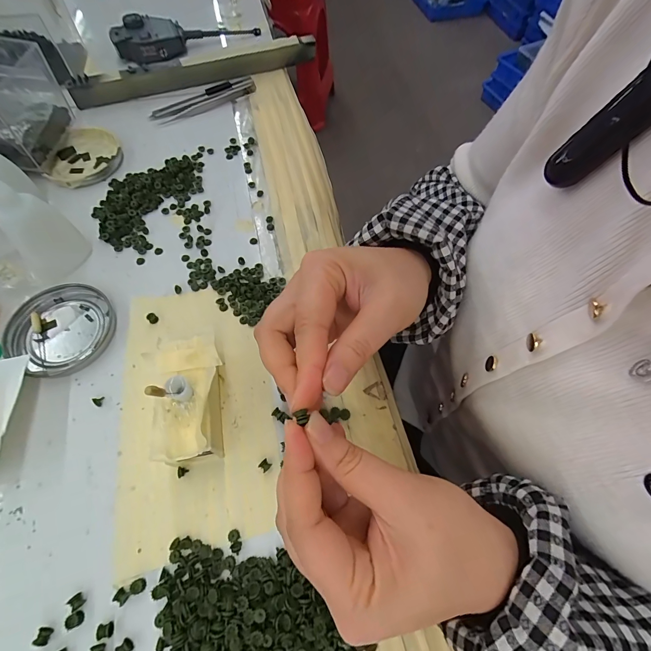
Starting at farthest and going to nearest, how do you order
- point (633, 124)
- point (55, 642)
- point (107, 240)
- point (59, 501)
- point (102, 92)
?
point (102, 92) → point (107, 240) → point (59, 501) → point (55, 642) → point (633, 124)

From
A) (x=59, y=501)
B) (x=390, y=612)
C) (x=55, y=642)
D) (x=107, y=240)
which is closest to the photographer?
(x=390, y=612)

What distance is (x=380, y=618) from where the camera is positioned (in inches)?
5.23

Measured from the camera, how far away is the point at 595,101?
18.2cm

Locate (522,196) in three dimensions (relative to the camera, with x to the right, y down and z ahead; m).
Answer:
(0.123, -0.081, 0.216)

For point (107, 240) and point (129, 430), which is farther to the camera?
point (107, 240)

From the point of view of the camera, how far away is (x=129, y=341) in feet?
0.903

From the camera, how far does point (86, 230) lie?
320 millimetres

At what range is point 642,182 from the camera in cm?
15.4

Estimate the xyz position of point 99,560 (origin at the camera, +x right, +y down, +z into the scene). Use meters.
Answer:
(-0.139, 0.145, 0.212)

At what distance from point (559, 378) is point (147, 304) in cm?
29.9

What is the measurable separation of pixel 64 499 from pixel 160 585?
8.6cm

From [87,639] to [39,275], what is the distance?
0.253m

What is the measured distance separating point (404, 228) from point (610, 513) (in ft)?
0.590

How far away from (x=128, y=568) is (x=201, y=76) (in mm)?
502

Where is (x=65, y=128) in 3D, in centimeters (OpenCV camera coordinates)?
(-28.2, -21.3, 37.2)

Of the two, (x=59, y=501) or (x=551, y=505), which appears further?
(x=59, y=501)

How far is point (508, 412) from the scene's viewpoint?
21.2cm

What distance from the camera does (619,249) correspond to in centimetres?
16.1

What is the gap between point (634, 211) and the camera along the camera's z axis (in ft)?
0.513

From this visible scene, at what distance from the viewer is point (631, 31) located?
0.166m
